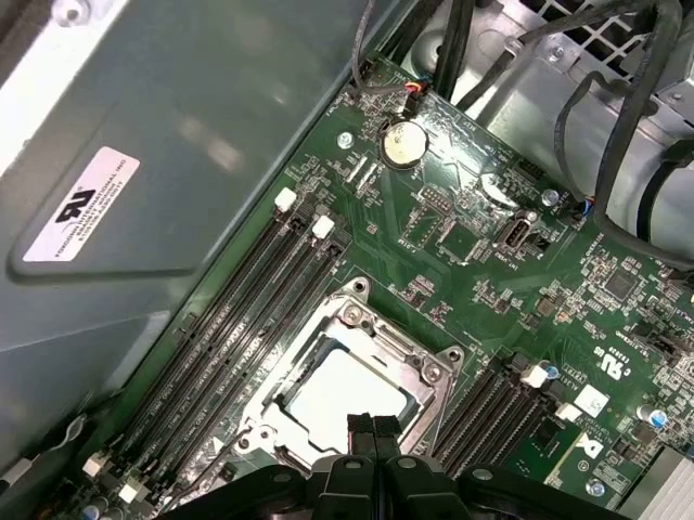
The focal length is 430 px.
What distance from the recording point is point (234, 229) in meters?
0.20

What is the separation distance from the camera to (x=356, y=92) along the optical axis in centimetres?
20.3

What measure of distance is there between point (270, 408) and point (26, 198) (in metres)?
0.14

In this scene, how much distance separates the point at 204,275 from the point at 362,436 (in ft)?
0.37

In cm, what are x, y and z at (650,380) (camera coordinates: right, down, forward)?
(14.5, 5.5, 20.3)

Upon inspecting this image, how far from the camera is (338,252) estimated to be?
0.20 m

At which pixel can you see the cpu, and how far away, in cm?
(345, 393), 19.7 cm

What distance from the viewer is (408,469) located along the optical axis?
0.11 m

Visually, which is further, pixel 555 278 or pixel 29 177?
pixel 555 278

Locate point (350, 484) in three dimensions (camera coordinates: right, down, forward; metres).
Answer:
(0.001, 0.051, 0.099)

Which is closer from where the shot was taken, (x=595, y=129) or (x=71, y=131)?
(x=71, y=131)

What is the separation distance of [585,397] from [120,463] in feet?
0.72

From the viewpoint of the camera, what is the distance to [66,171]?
0.08 meters

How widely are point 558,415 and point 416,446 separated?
6.5 cm

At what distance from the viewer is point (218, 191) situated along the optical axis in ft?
0.53

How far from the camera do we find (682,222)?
0.710 feet

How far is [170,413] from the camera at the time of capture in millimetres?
205

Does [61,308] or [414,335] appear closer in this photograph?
[61,308]
